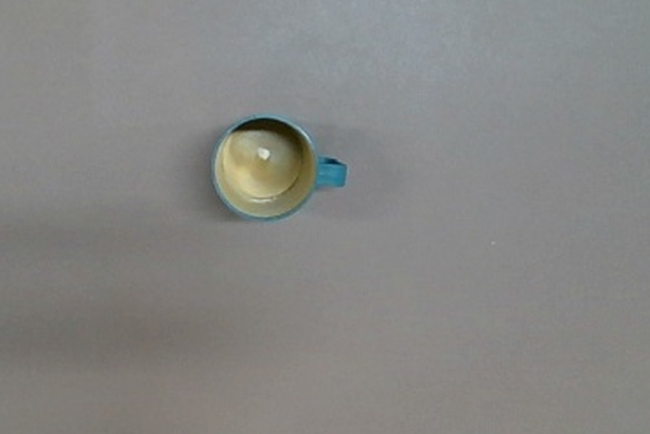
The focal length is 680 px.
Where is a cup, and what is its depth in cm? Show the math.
Pixel: (270, 166)
Endpoints: (219, 193), (311, 141)
Size in the image = √((311 − 219)² + (193 − 141)²) = 106 px
Real size ≈ 9.1 cm
Distance from the camera = focal length × real size ÷ size in the image = 680 × 9.1 ÷ 106 = 58.4 cm
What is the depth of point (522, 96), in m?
0.601
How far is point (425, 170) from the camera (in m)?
0.616
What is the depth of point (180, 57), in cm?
59.8
